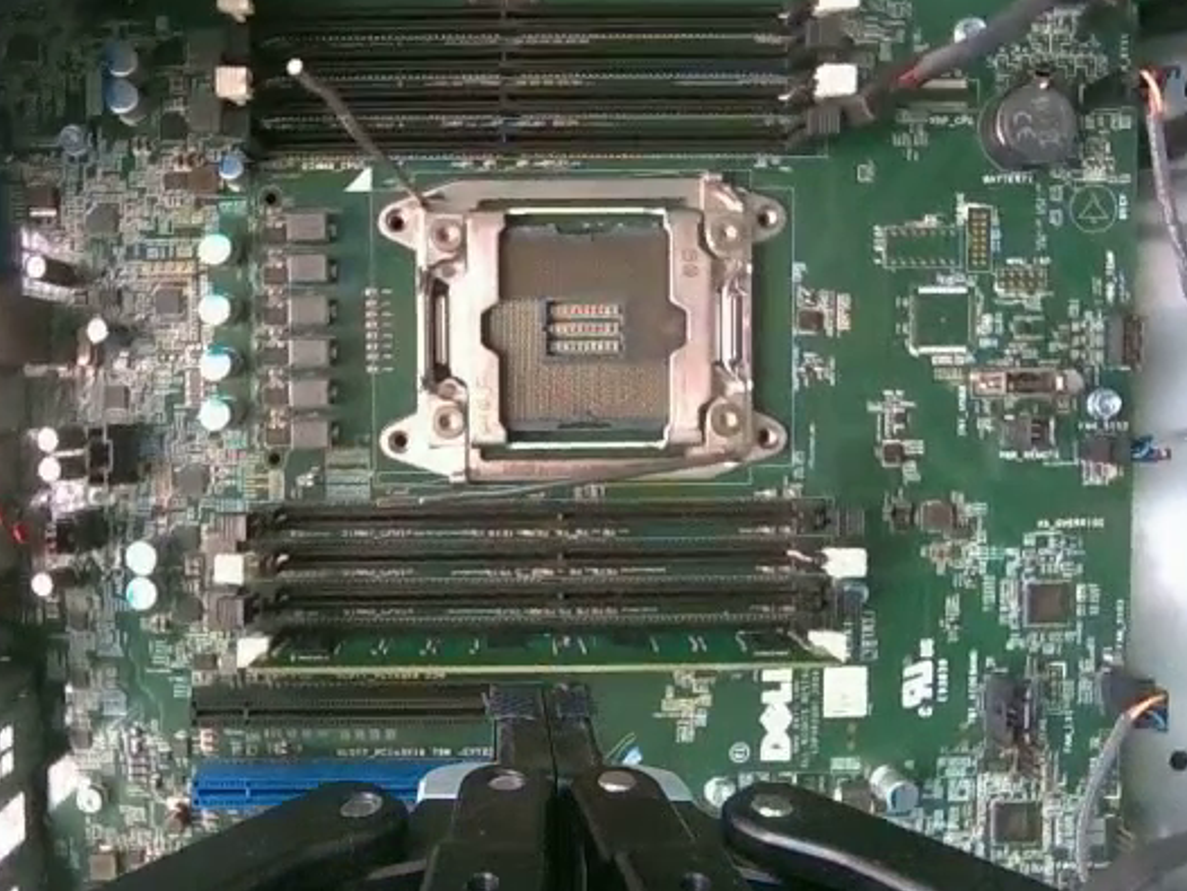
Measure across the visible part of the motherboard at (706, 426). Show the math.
Physical span ≈ 27.9 cm
Opposite edges: (34, 431), (1126, 424)
Span in pixels = √((1126 − 34)² + (431 − 424)²) = 1092 px
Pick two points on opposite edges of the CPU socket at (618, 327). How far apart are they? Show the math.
Physical span ≈ 8.3 cm
Opposite edges: (418, 331), (749, 325)
Span in pixels = √((749 − 418)² + (331 − 325)²) = 331 px
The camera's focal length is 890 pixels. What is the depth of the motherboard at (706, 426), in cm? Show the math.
Depth = focal length × physical span / span in pixels = 890 × 27.9 / 1092 = 22.7 cm
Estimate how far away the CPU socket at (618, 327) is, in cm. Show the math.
Depth = focal length × physical span / span in pixels = 890 × 8.3 / 331 = 22.3 cm
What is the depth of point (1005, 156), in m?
0.22
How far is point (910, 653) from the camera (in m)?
0.23
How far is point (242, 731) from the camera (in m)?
0.23
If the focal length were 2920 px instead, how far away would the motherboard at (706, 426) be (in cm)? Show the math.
Depth = focal length × physical span / span in pixels = 2920 × 27.9 / 1092 = 74.6 cm
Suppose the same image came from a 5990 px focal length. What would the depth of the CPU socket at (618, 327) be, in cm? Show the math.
Depth = focal length × physical span / span in pixels = 5990 × 8.3 / 331 = 150.2 cm
